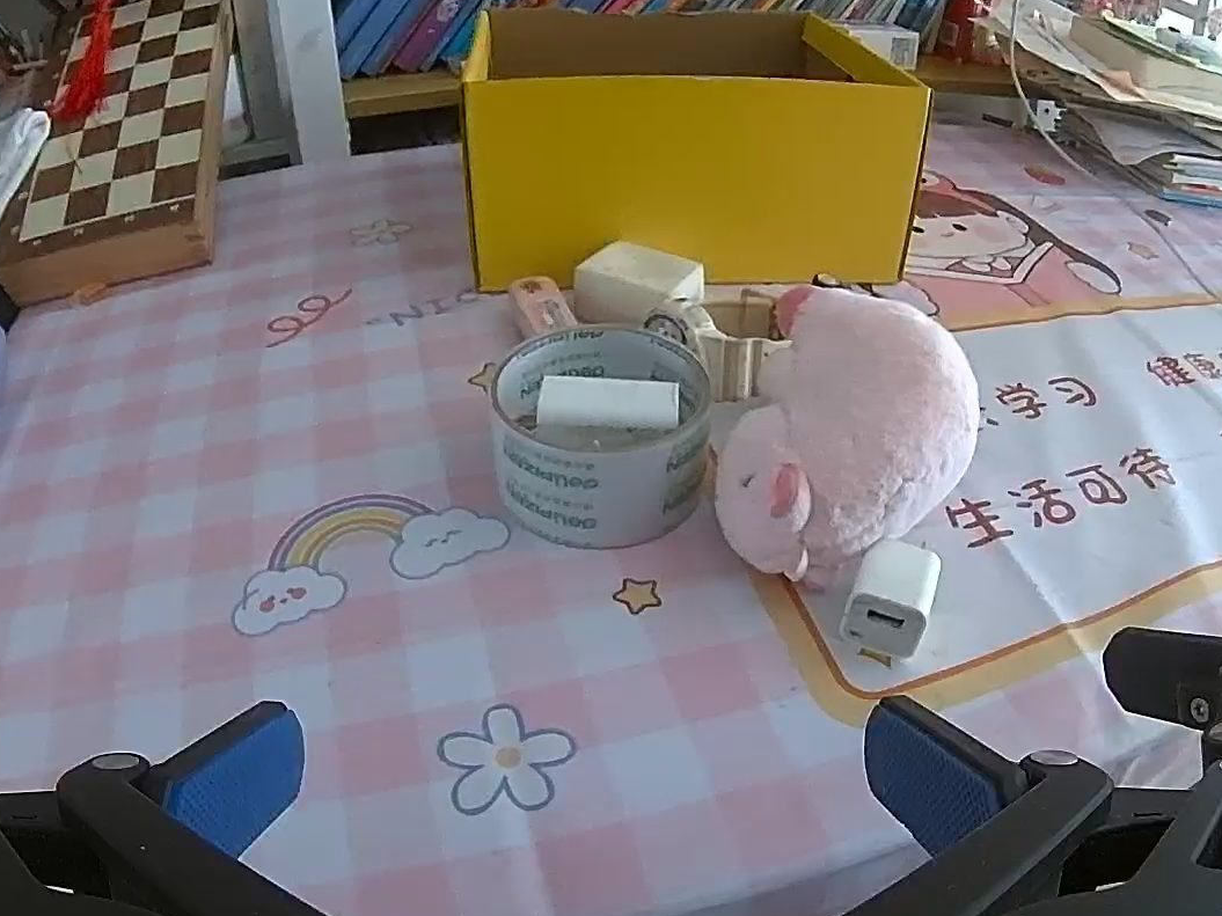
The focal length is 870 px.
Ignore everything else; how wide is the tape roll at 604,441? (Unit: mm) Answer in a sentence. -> To fit around the tape roll at 604,441, the fingers should spread 74 millimeters.
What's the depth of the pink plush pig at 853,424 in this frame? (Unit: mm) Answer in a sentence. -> Along the camera's viewing axis, the pink plush pig at 853,424 is 263 millimeters out.
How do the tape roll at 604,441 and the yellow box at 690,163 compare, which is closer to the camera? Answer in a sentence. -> Checking the tape roll at 604,441 against the yellow box at 690,163, the one with less depth is the tape roll.
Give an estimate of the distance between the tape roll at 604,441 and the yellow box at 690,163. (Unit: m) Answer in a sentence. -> The real-world distance between the tape roll at 604,441 and the yellow box at 690,163 is approximately 0.178 meters.
